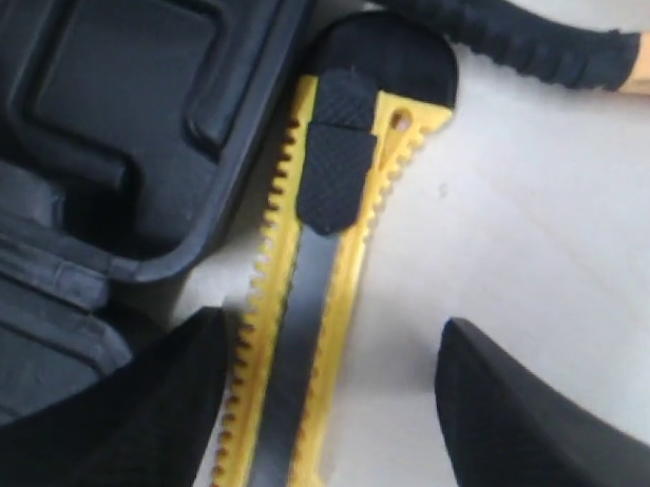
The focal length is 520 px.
In terms of depth, which comes first from the camera: pixel [197, 398] or the yellow utility knife @ [302, 326]? Format: JSON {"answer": "pixel [197, 398]"}
how far away is pixel [345, 19] from the camera in this shot
Answer in millimeters. Format: JSON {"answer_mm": 121}
How far off is pixel [374, 99] from whoever took this picture (millimeters)? Format: JSON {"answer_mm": 118}
Camera distance of pixel [364, 199] (millimeters)? Format: JSON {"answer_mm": 120}
